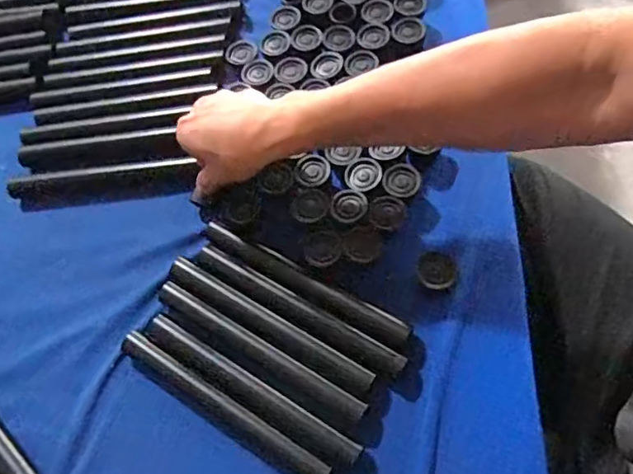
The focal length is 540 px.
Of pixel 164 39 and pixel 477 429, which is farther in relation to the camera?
pixel 164 39

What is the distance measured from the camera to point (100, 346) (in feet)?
1.67

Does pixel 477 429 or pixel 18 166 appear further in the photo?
pixel 18 166

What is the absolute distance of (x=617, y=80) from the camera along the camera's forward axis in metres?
0.33

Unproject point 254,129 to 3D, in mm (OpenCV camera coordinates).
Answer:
(-49, -85, 427)

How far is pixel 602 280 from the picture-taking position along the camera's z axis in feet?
1.86

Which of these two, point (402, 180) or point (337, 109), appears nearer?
point (337, 109)

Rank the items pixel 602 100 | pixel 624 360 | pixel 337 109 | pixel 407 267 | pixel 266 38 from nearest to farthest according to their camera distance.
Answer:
pixel 602 100, pixel 337 109, pixel 407 267, pixel 624 360, pixel 266 38

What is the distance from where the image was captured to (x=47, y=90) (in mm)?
632

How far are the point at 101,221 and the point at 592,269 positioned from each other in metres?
0.52

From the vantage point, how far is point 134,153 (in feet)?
1.89

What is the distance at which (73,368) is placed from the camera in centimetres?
50.4

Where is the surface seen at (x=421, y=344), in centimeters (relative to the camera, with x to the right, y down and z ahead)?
(9.0, 9.2, 46.1)

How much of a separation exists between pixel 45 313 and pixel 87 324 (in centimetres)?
4.8

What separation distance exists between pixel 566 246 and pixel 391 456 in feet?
1.02

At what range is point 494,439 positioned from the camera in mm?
427

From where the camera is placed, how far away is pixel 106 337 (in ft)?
1.68

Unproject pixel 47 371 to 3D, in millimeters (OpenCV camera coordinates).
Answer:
(-254, 127, 505)

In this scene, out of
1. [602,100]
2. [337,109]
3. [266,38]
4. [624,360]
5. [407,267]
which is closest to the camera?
[602,100]

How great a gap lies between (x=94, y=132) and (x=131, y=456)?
0.35 m

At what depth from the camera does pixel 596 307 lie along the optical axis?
0.56m

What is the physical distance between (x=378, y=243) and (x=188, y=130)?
192 mm

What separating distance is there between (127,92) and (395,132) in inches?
14.09
